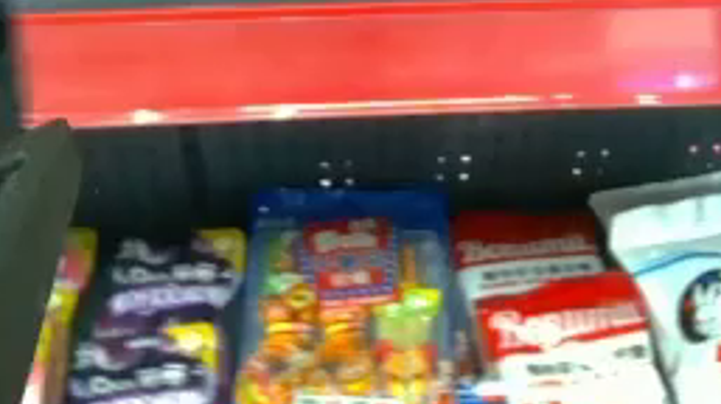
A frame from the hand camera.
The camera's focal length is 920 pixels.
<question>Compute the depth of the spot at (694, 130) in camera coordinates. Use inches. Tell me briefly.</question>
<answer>From the lens, the spot at (694, 130) is about 30.3 in away.</answer>
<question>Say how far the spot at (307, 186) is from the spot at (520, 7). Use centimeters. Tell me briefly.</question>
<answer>The spot at (307, 186) and the spot at (520, 7) sit about 47.3 cm from each other.</answer>
